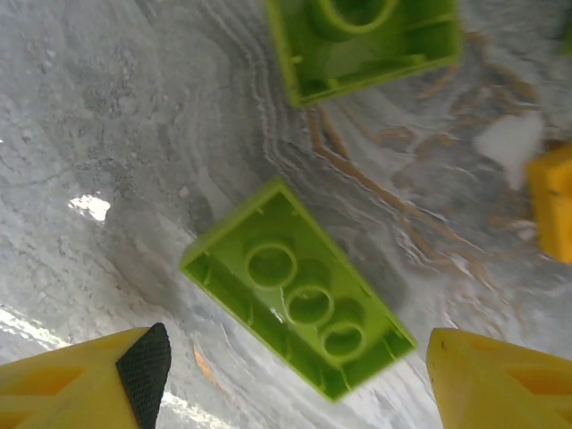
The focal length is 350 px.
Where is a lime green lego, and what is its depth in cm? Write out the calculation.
Position in the image: (266, 263)
Edges: (254, 335), (347, 259)
Apparent span = sqrt((347 - 254)^2 + (335 - 259)^2) = 120 px
Actual span: about 3.1 cm
Distance from the camera = focal length * actual span / apparent span = 350 * 3.1 / 120 = 9.0 cm
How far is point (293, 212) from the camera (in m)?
0.085
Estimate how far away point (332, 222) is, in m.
0.098
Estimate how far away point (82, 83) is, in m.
0.078
